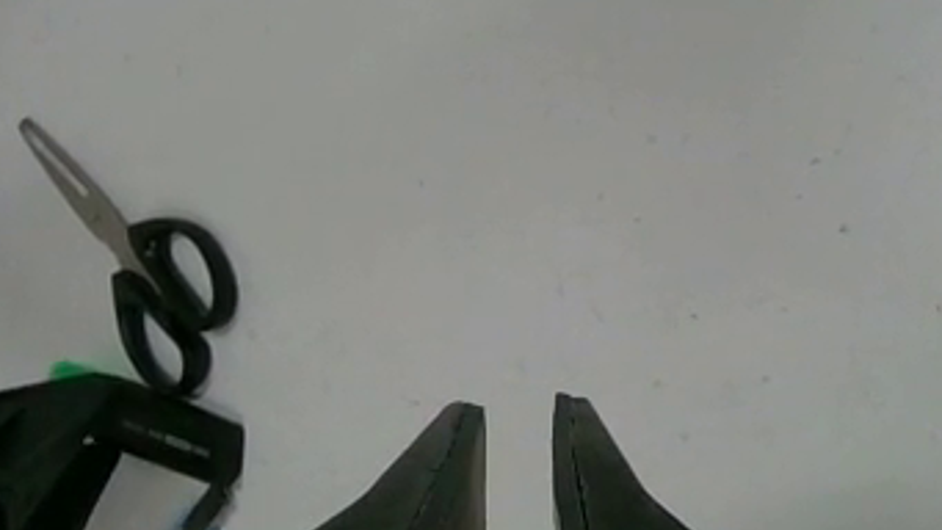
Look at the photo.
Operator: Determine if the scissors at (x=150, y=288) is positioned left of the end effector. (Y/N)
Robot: Y
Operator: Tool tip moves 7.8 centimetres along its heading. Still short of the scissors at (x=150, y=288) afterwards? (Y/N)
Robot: Y
